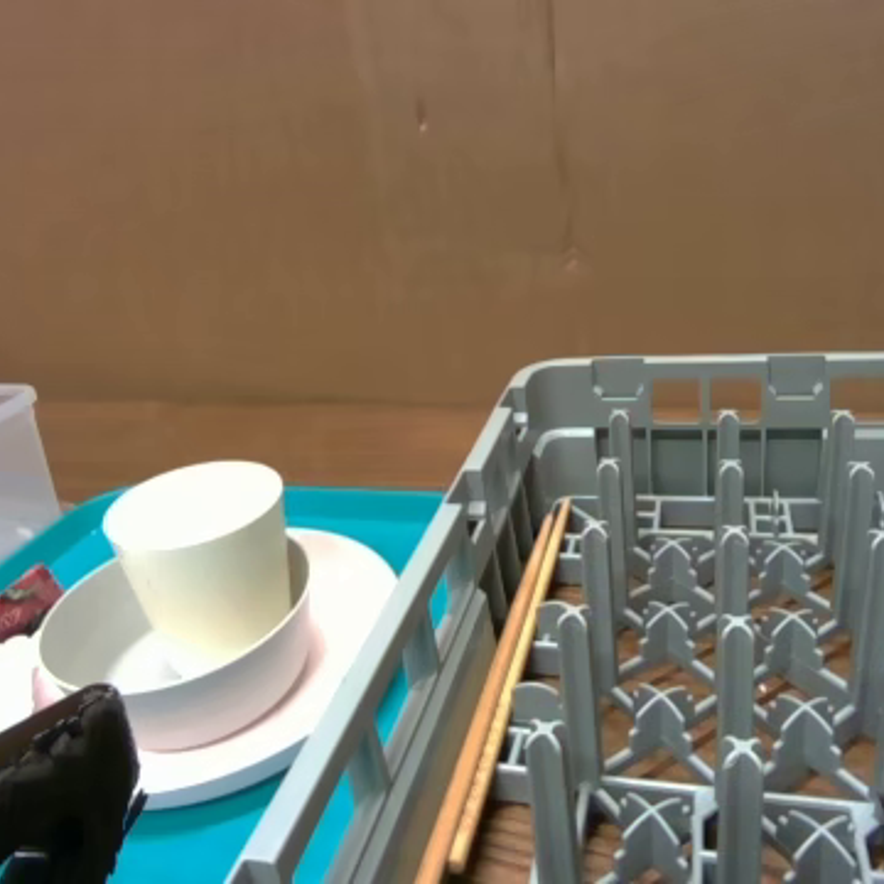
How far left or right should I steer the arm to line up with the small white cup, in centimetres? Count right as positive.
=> -13.5
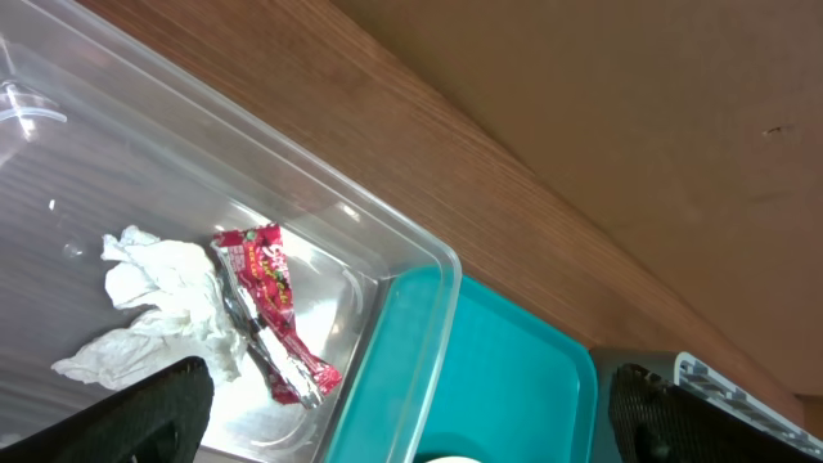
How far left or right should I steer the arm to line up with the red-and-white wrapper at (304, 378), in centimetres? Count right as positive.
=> -7.3
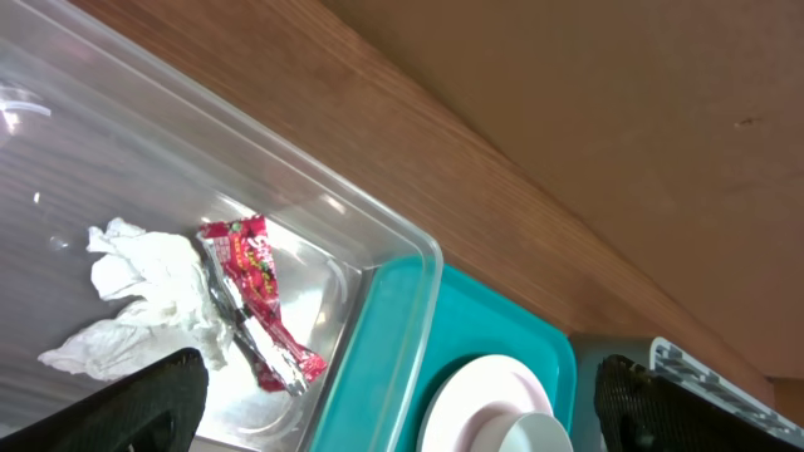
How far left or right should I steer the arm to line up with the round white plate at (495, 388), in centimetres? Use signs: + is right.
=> +9.7
